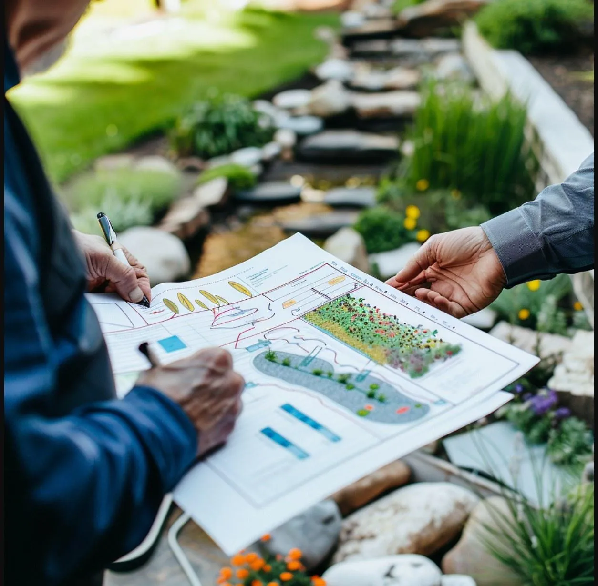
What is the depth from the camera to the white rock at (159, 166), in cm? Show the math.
Edge pixels: (135, 163), (178, 170)
Physical span across the view ~ 32.1 cm
Apparent span = sqrt((178 - 135)**2 + (170 - 163)**2) = 44 px
Focal length ~ 650 px
Distance = focal length * physical span / apparent span = 650 * 32.1 / 44 = 474.2 cm
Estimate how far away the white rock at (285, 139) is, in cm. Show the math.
Edge pixels: (274, 138), (297, 138)
Physical span across the view ~ 19.1 cm
Apparent span = 297 - 274 = 23 px
Distance = focal length * physical span / apparent span = 650 * 19.1 / 23 = 539.8 cm
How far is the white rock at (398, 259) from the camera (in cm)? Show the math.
Edge pixels: (369, 261), (421, 246)
Physical span across the view ~ 29.0 cm
Apparent span = sqrt((421 - 369)**2 + (261 - 246)**2) = 54 px
Distance = focal length * physical span / apparent span = 650 * 29.0 / 54 = 349.1 cm
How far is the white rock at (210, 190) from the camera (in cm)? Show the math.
Edge pixels: (192, 195), (227, 181)
Physical span across the view ~ 26.2 cm
Apparent span = sqrt((227 - 192)**2 + (195 - 181)**2) = 38 px
Distance = focal length * physical span / apparent span = 650 * 26.2 / 38 = 448.2 cm
